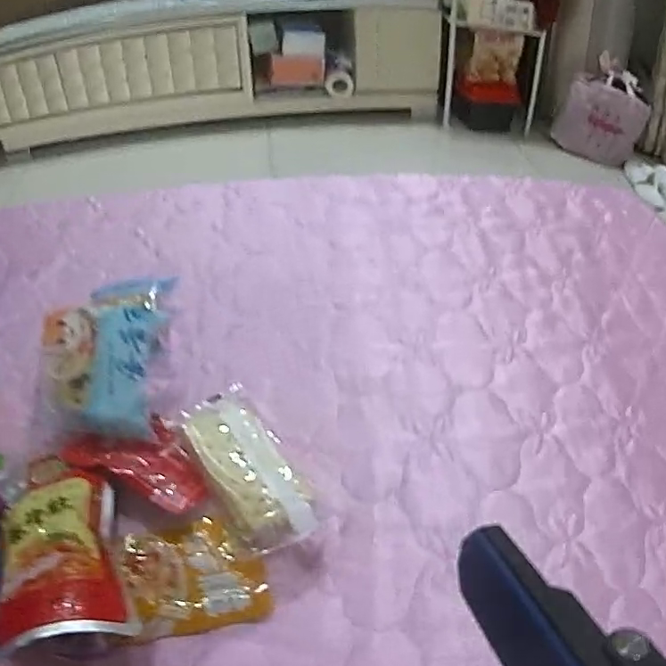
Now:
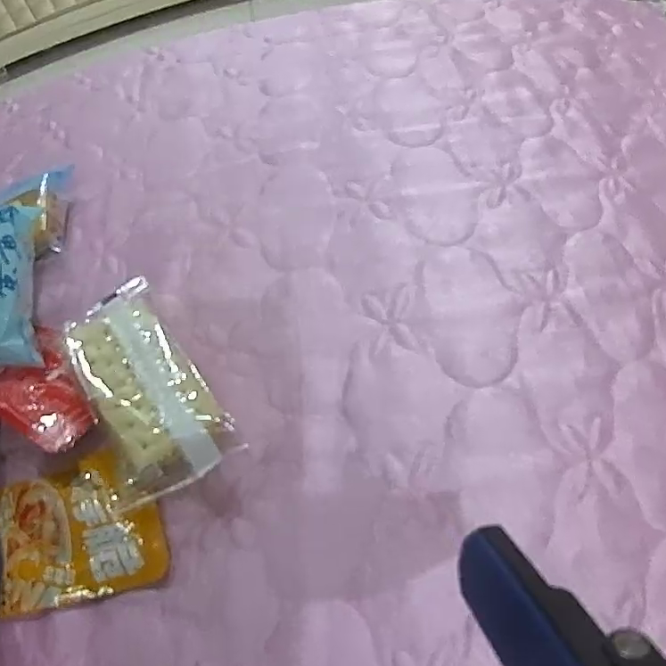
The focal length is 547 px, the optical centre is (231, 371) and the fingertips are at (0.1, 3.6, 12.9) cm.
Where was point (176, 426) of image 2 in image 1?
[285, 501]
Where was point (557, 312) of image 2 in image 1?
[548, 441]
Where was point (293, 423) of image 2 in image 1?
[364, 506]
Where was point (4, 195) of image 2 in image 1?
[113, 290]
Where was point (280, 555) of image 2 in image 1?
[355, 599]
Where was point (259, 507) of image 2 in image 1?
[338, 565]
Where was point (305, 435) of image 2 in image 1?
[373, 515]
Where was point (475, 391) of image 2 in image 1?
[491, 493]
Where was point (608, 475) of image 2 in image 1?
[581, 551]
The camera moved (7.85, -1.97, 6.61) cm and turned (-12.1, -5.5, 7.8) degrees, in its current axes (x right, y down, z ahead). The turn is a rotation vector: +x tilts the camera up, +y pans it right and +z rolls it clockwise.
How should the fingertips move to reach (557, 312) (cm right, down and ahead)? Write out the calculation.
Same point in image 1: (548, 441)
Lens distortion: too large to triangulate
Depth by eye ≈ 20.1 cm
Right of the camera ≈ 13.8 cm
Down from the camera ≈ -2.5 cm
From the fingertips = (right, down, depth) - fingertips = (13.8, -2.5, 20.1) - (0.1, 3.6, 12.9) = (13.7, -6.1, 7.2) cm
If I closed now, would that point be between the fingertips? no
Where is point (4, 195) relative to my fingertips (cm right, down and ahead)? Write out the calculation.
Same point in image 1: (113, 290)
Lens distortion: too large to triangulate
Depth by eye ≈ 30.1 cm
Right of the camera ≈ -13.8 cm
Down from the camera ≈ -10.7 cm
From the fingertips = (right, down, depth) - fingertips = (-13.8, -10.7, 30.1) - (0.1, 3.6, 12.9) = (-13.9, -14.3, 17.2) cm
If I closed now, would that point be between the fingertips? no
